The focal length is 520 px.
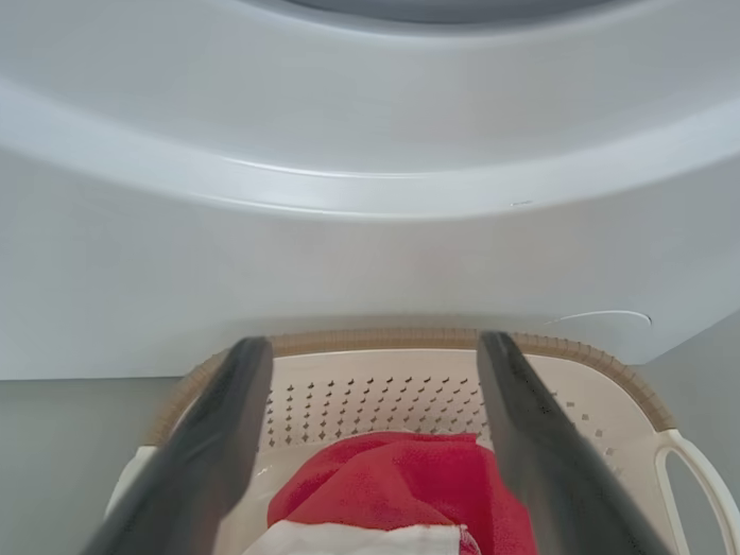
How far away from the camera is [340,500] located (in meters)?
0.307

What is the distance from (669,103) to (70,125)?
9.12 inches

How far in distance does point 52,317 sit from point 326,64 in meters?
0.218

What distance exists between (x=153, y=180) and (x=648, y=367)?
1.553 ft

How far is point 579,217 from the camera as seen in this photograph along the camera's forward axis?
23.9 cm

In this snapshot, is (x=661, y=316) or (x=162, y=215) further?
(x=661, y=316)

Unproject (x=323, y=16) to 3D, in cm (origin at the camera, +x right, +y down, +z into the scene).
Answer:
(-1.5, -8.6, 16.7)

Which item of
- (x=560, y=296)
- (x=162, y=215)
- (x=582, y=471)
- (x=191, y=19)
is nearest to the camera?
(x=582, y=471)

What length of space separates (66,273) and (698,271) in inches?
13.31

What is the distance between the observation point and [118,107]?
0.188 m

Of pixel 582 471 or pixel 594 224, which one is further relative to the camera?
pixel 594 224

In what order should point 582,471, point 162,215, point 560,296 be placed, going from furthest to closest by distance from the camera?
point 560,296
point 162,215
point 582,471

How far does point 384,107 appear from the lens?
198 mm

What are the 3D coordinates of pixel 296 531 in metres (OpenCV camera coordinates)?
(-0.040, 0.140, 0.291)

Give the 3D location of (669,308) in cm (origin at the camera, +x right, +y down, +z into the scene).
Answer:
(20.0, 2.1, 33.7)

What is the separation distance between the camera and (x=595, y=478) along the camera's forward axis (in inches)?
2.47

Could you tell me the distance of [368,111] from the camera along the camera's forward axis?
0.655 feet

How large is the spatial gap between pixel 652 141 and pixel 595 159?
0.024m

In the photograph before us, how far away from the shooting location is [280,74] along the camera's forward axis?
183 mm

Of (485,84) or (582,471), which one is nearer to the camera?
(582,471)

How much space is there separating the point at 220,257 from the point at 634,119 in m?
0.193

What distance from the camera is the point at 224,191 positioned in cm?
22.3

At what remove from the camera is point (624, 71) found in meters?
0.186
